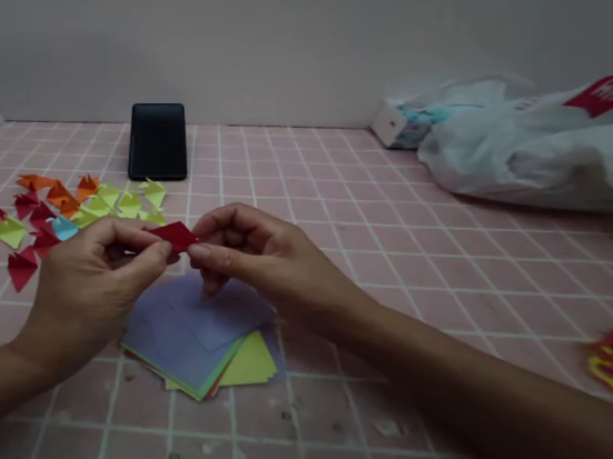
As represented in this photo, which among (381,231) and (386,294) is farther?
(381,231)

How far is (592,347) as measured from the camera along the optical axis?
0.387m

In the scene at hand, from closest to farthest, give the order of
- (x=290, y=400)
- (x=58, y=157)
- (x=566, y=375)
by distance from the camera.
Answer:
(x=290, y=400) → (x=566, y=375) → (x=58, y=157)

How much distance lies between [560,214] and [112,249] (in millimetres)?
512

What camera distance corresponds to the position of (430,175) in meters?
0.548

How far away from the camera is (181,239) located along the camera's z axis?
0.784 ft

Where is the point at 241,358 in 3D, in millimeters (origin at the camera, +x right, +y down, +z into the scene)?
(-50, 125, 277)

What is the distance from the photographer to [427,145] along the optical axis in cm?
55.8

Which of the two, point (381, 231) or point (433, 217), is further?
point (433, 217)

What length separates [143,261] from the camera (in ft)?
0.683

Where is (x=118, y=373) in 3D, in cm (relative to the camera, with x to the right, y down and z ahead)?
(-13.2, 14.0, 24.2)

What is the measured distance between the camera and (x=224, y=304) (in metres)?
0.297

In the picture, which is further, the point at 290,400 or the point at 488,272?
the point at 488,272

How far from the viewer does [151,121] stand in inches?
16.87

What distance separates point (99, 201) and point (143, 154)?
0.381 feet

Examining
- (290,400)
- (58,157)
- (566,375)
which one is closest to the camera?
(290,400)

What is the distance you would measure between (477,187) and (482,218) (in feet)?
0.152

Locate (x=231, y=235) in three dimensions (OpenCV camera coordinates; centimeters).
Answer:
(-5.6, 0.7, 27.1)

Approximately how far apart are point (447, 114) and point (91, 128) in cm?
52.2

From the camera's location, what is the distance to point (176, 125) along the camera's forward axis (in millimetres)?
443

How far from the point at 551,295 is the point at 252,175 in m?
0.313

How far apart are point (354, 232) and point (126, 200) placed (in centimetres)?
25.6

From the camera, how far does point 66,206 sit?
323 mm
